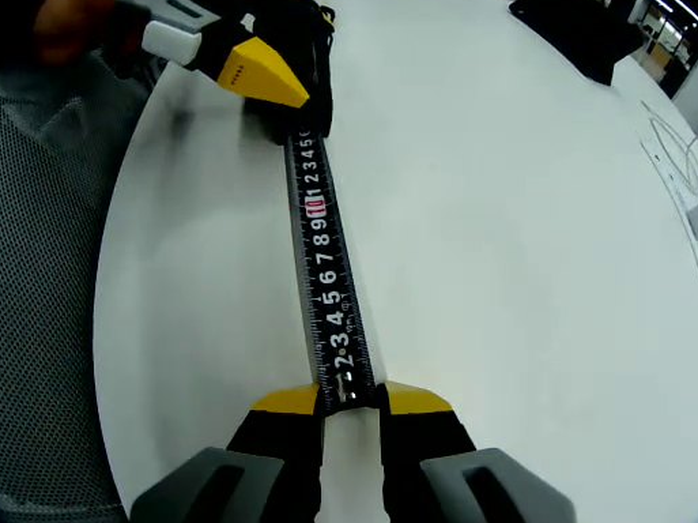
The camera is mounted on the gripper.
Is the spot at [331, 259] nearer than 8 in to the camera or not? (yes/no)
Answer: Yes.
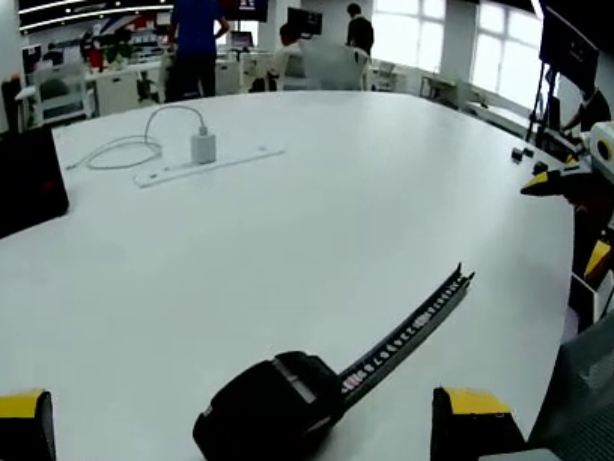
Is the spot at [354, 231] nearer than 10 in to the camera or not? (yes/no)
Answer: No.
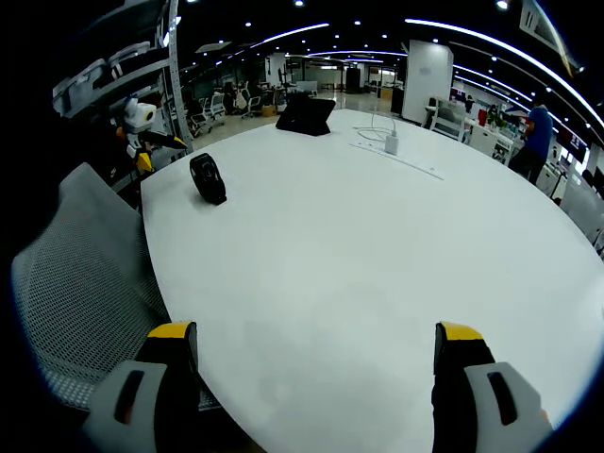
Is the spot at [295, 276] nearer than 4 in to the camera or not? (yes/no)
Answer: No.
